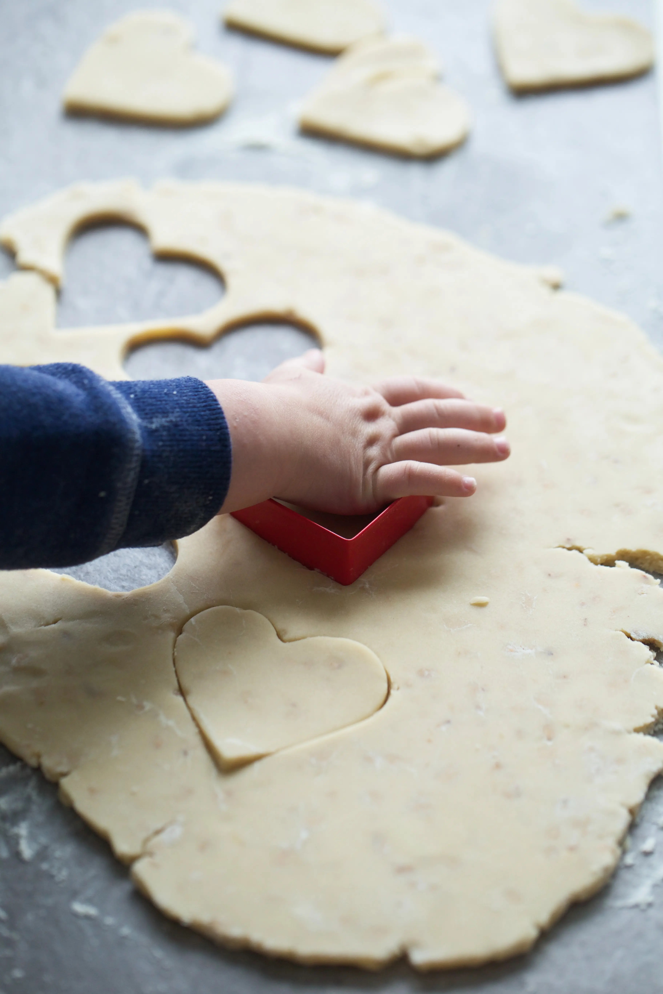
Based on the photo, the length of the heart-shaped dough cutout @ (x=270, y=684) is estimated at 6.7 cm.
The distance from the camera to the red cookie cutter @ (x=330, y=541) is 44.1 cm.
